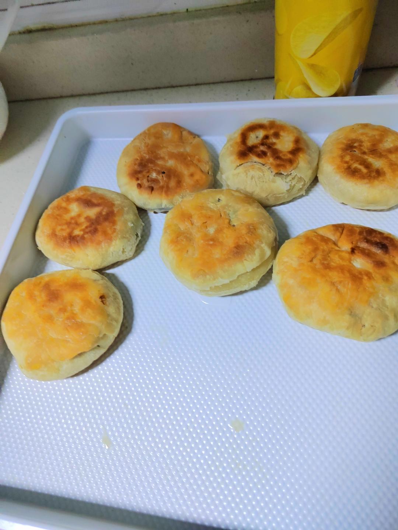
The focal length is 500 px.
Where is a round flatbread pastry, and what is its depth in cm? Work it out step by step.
Location: (218, 241)
Edge pixels: (161, 242), (276, 241)
Size in pixels = sqrt((276 - 161)**2 + (242 - 241)**2) = 115 px
Real size ~ 7.6 cm
Depth = focal length * real size / size in pixels = 500 * 7.6 / 115 = 33.0 cm
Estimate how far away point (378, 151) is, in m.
0.348
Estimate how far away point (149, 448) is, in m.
0.306
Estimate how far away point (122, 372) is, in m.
0.326
